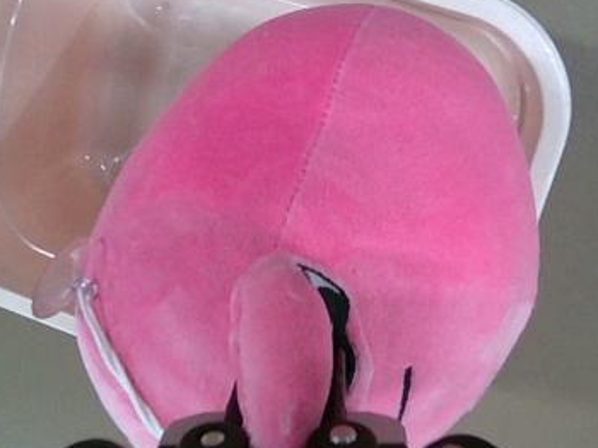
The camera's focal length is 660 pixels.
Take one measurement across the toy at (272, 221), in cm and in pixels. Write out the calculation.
Actual size ≈ 12.9 cm
Opposite edges: (166, 115), (463, 413)
Size in the image = √((463 - 166)² + (413 - 115)²) = 421 px
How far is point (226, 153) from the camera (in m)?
0.190
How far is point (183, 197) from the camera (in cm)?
18.6
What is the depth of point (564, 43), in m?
0.431
